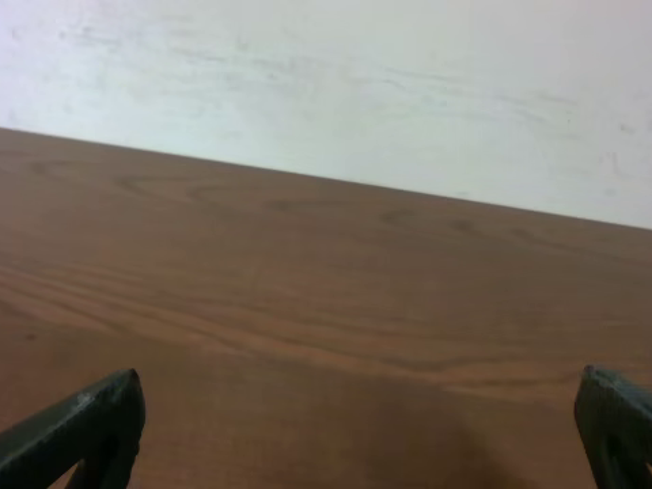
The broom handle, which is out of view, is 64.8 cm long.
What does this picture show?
A brown wood-grained surface fills most of the view, with a pale, scuffed area above it and dark gripper tips at the lower corners.
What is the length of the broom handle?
The broom handle is 64.8 cm long.
Depth of the white wall located at (374, 82) from the viewer? Report lengths in mm. Reply in plain English.
The white wall located at (374, 82) lies at roughly 540 millimetres from the camera.
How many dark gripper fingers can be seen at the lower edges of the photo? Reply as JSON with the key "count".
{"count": 2}
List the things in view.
Brown wood-grained surface, pale scuffed surface, dark gripper fingers
